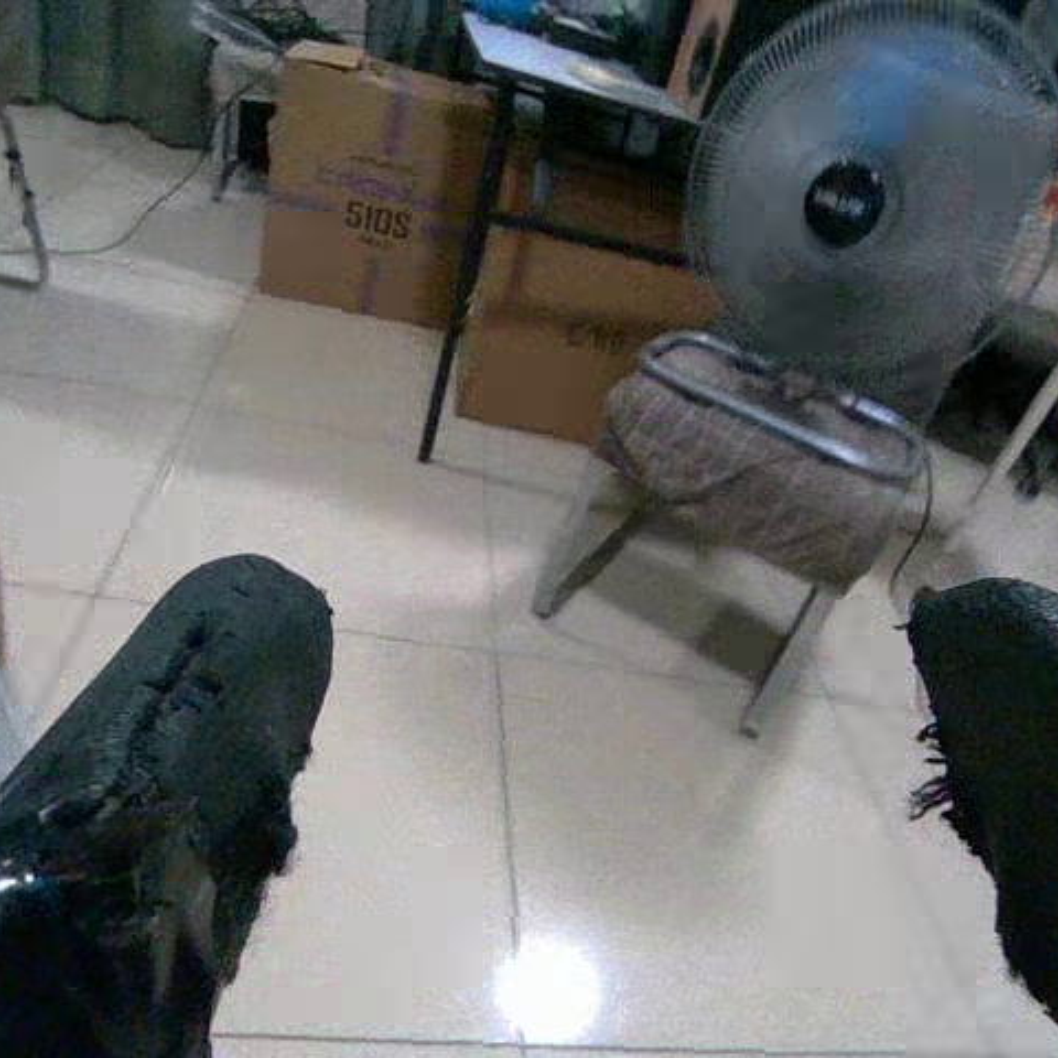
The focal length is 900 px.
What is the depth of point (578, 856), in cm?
102.8
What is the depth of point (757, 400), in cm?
119.1
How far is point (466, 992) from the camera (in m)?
0.88
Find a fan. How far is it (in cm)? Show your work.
Pixel: (851, 212)
Edge pixels: (712, 112), (1044, 267)
Span in pixels = √((1044 - 712)² + (267 - 112)²) = 366 px
True span ≈ 44.8 cm
Depth = focal length × true span / span in pixels = 900 × 44.8 / 366 = 110.2 cm
